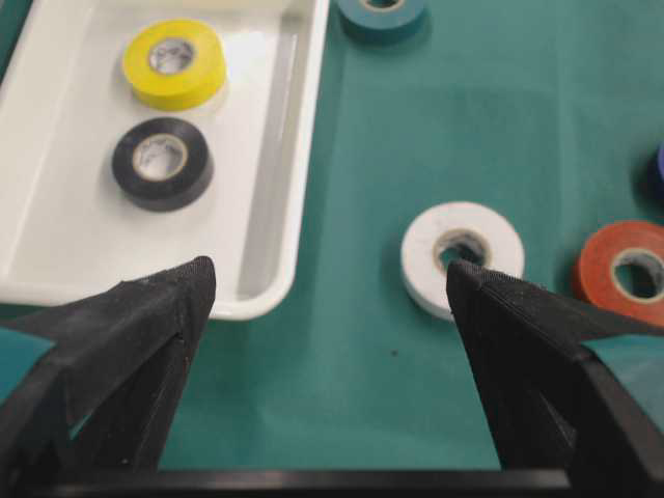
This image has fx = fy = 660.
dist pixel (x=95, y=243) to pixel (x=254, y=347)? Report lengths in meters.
0.137m.
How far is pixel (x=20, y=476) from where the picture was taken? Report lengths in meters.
0.085m.
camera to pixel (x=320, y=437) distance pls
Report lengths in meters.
0.398m.
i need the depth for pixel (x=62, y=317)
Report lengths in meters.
0.112m.
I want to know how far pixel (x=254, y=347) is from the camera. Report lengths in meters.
0.423m.
